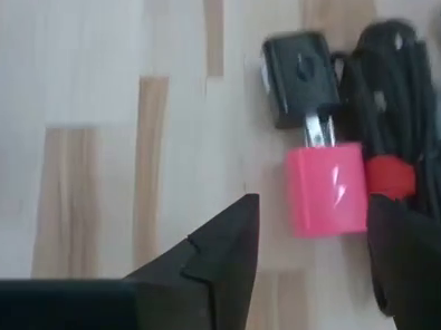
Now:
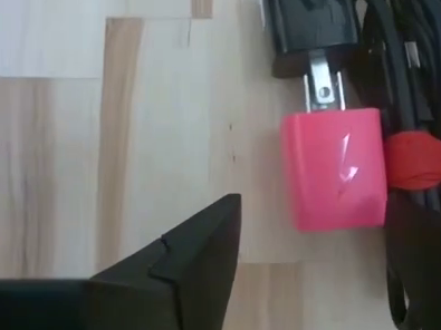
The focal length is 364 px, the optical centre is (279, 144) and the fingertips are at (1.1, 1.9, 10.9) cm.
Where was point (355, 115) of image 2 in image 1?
[343, 148]
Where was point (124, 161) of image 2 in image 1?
[156, 192]
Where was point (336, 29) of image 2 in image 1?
[323, 93]
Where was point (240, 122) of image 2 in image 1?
[249, 158]
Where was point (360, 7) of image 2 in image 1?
[338, 67]
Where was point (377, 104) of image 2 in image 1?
[356, 137]
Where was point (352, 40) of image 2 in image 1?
[336, 101]
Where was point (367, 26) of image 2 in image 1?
[344, 81]
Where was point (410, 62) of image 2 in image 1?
[378, 107]
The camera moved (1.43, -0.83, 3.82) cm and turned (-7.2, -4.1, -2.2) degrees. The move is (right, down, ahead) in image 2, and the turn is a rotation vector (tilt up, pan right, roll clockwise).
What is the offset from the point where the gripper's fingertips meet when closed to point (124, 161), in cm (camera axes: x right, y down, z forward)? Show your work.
In image 1: (156, 192)
Lens distortion: small
Corrected for the turn = (156, 192) rotated by (7.2, 4.1, 2.2) degrees = (184, 141)
Shift in x = 184 - 124 = 60 px
Pixels from centre = 184 - 279 = -95 px
Depth = (focal length * move right - pixels from centre * move ahead) / shift = (364 * 1.43 - (-95) * 3.82) / 60 = (520.52 - (-362.9)) / 60 = 883.42 / 60 = 14.7 cm
Right of the camera = (x - centre x) * depth / focal length = (124 - 279) * 14.7 / 364 = -6.3 cm
Down from the camera = (y - centre y) * depth / focal length = (161 - 144) * 14.7 / 364 = 0.7 cm
From the fingertips = (right, down, depth) - fingertips = (-6.3, 0.7, 14.7) - (1.1, 1.9, 10.9) = (-7.4, -1.2, 3.8) cm
Between the fingers? no
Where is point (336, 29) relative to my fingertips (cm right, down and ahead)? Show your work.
In image 1: (323, 93)
Lens distortion: small
Corrected for the turn = (323, 93) rotated by (7.2, 4.1, 2.2) degrees = (354, 47)
Shift in x = 354 - 336 = 18 px
Pixels from centre = 354 - 279 = 75 px
Depth = (focal length * move right - pixels from centre * move ahead) / shift = (364 * 1.43 - 75 * 3.82) / 18 = (520.52 - 286.5) / 18 = 234.02 / 18 = 13.0 cm
Right of the camera = (x - centre x) * depth / focal length = (336 - 279) * 13.0 / 364 = 2.0 cm
Down from the camera = (y - centre y) * depth / focal length = (29 - 144) * 13.0 / 364 = -4.1 cm
From the fingertips = (right, down, depth) - fingertips = (2.0, -4.1, 13.0) - (1.1, 1.9, 10.9) = (0.9, -6.0, 2.1) cm
Between the fingers? no
